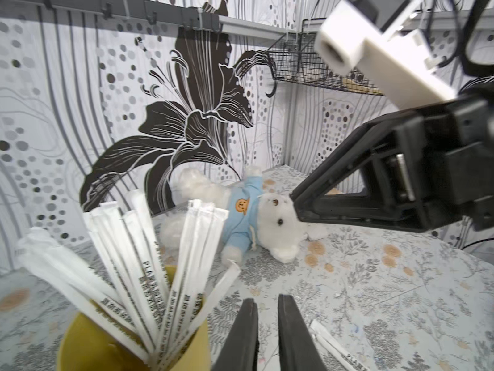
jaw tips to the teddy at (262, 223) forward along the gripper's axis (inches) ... 11.3
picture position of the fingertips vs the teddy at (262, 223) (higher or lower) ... lower
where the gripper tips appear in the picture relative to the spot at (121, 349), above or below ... above
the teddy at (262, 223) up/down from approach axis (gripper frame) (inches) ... down 6.6
